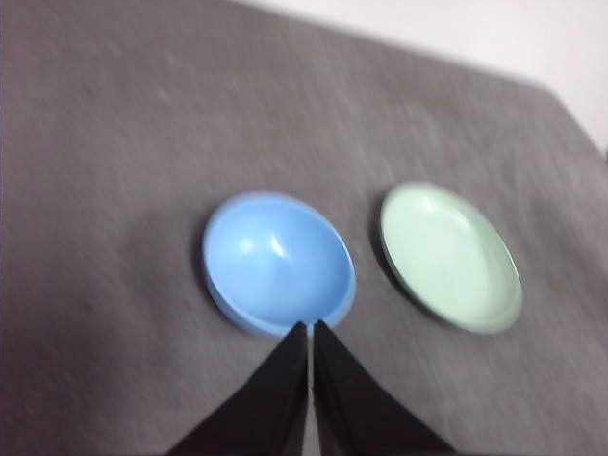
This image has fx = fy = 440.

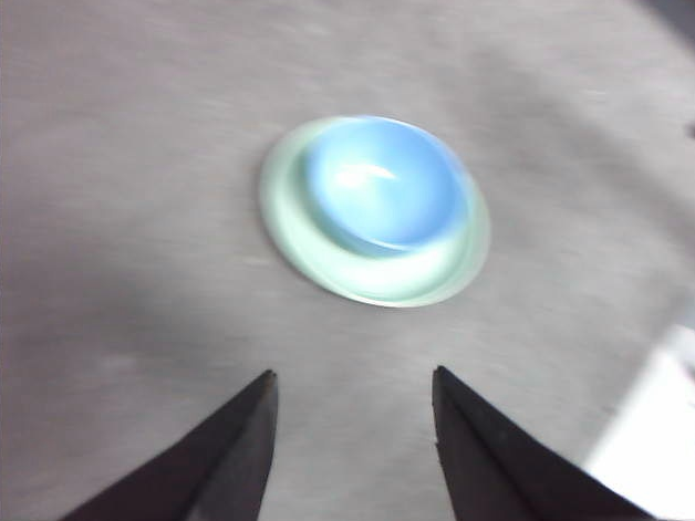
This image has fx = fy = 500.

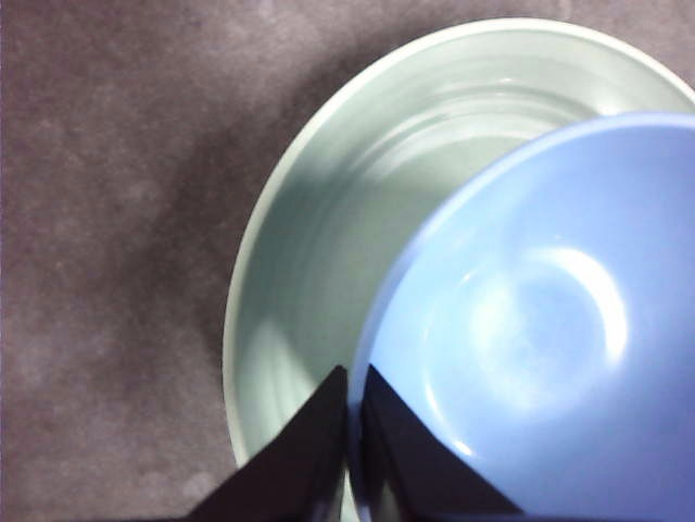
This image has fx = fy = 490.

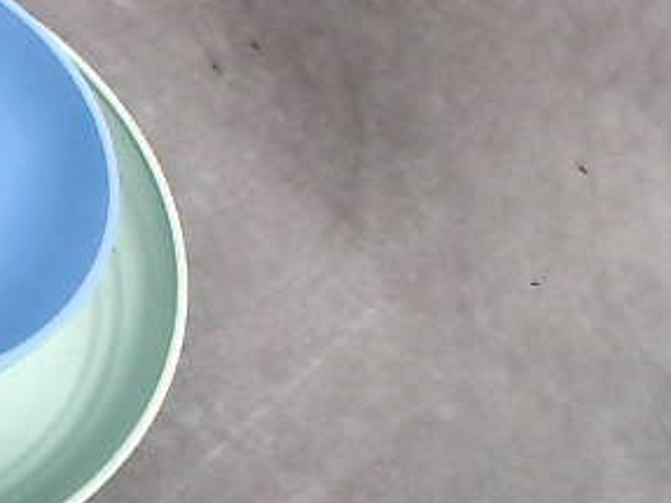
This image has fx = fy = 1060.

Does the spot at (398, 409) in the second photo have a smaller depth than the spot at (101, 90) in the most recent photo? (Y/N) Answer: N
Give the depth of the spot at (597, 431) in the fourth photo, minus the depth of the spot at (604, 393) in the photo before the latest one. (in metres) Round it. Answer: 0.25 m
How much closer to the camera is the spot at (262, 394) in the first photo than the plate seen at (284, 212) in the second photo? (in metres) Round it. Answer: 0.35 m
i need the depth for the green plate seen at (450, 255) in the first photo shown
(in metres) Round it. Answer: 0.55 m
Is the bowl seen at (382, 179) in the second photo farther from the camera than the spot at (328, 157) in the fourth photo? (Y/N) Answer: Y
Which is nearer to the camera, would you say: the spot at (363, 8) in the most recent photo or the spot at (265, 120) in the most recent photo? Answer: the spot at (265, 120) in the most recent photo
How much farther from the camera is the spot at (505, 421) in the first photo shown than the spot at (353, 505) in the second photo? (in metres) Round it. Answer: 0.10 m
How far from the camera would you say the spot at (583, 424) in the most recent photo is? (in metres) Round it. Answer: 0.41 m
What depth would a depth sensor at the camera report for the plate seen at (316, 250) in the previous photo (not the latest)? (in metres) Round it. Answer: 0.15 m
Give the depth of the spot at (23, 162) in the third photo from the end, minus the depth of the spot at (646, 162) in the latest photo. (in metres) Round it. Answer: -0.12 m
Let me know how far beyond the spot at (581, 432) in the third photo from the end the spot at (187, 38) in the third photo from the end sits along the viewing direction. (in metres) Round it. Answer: 0.09 m
